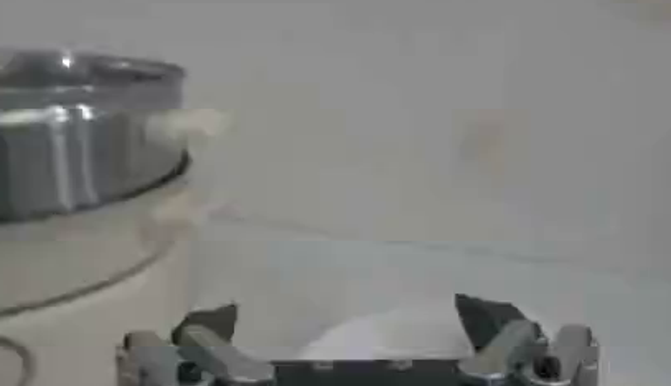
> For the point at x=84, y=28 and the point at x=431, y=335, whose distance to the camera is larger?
My answer is the point at x=84, y=28.
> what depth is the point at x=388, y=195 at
It's about 66.7 cm away.
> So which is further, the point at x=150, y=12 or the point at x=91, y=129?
I'd go with the point at x=150, y=12.
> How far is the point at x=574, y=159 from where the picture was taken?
Around 61.1 cm.
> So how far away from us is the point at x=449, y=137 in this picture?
Looks like 63.1 cm.
